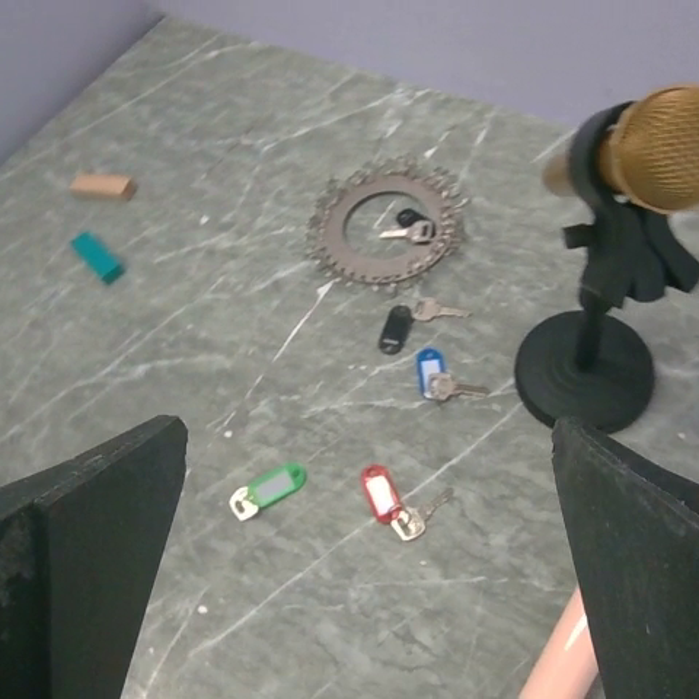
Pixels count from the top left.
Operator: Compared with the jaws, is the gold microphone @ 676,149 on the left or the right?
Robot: I'd say right.
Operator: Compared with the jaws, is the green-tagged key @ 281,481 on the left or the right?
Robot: I'd say left.
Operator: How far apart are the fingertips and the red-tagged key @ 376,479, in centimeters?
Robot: I'd put it at 36.5 cm.
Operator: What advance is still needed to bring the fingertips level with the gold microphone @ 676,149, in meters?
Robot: 0.122 m in the pointing direction.
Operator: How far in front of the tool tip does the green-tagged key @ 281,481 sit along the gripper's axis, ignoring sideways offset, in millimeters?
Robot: Around 165 mm forward.
